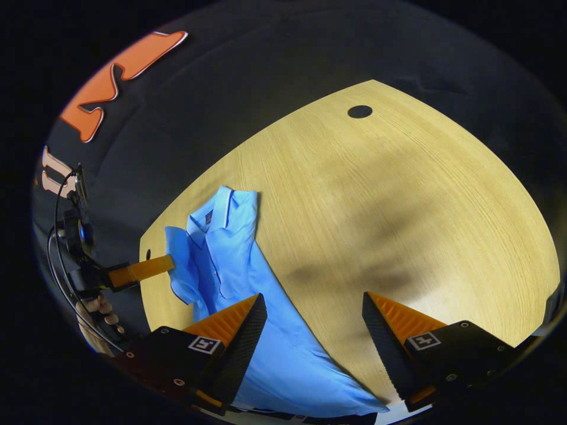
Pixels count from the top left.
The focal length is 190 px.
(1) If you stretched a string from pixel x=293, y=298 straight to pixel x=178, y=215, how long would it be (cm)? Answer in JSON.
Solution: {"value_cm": 48.3}
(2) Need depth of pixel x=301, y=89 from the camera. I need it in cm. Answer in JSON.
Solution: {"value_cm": 37.5}
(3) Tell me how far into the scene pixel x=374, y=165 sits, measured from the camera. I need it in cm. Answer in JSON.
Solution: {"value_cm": 26.0}
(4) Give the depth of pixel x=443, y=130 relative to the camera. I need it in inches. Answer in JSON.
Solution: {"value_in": 8.3}
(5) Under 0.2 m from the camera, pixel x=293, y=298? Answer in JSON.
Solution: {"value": false}
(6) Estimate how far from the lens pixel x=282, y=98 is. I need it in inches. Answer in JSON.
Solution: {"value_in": 15.5}
